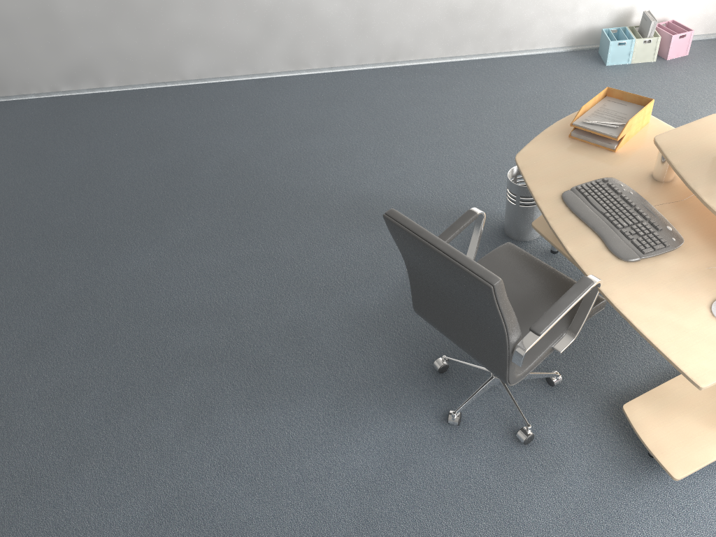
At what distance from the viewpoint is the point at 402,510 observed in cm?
238

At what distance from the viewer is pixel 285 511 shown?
2.42 metres

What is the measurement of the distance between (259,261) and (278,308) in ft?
1.38

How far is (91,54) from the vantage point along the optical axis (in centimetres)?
530

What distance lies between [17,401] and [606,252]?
274 cm

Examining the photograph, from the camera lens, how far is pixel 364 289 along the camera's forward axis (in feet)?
10.8

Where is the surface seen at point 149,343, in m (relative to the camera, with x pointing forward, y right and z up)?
(3.17, -1.07, -0.38)

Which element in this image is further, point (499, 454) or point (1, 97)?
point (1, 97)

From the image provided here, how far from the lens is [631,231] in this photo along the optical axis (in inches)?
89.2

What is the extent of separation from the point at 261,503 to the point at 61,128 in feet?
12.9

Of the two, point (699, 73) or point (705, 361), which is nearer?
point (705, 361)

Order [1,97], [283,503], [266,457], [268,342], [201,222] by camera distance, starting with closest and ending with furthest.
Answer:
[283,503] → [266,457] → [268,342] → [201,222] → [1,97]

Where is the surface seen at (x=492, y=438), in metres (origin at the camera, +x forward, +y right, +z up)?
(2.56, 0.56, -0.70)

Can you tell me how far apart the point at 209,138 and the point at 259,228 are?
1268 mm

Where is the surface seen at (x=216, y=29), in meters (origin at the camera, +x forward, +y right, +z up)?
(5.11, -1.17, 1.97)

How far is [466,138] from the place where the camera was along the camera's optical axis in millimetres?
4266

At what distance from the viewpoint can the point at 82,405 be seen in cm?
292

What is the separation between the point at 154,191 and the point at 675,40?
3992mm

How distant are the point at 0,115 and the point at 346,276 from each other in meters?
3.91

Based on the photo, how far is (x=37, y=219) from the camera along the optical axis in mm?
4133

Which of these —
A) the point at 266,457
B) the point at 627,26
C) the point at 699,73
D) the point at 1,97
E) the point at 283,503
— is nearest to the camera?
the point at 283,503

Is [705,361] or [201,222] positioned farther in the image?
[201,222]

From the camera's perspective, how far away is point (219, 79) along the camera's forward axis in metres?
5.38
